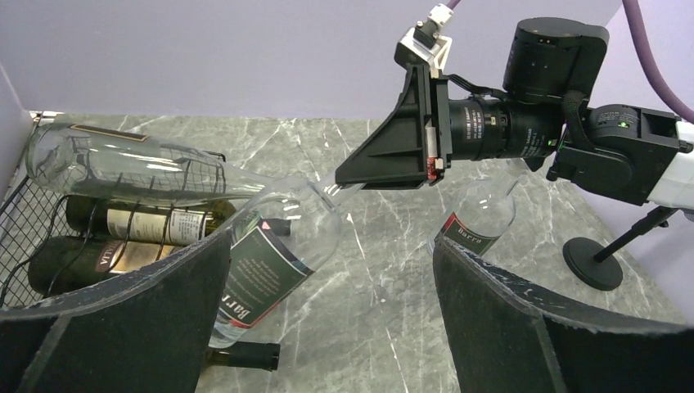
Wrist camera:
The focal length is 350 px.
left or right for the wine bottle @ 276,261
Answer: left
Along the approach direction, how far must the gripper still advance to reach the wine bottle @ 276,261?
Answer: roughly 64 mm
